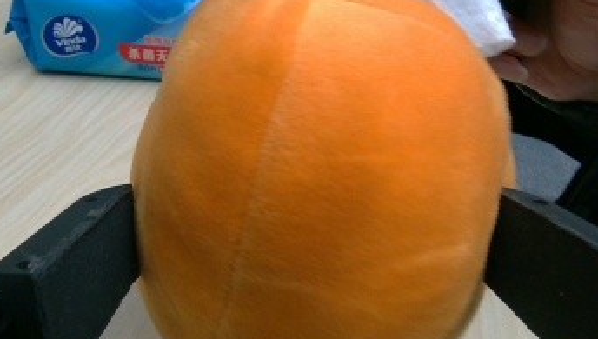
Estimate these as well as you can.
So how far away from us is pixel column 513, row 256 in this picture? 8.6 cm
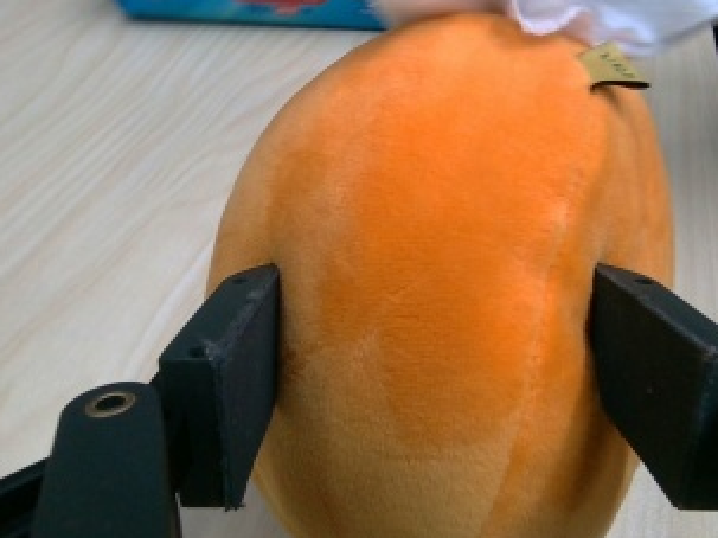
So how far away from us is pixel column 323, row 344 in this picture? 8.7 cm
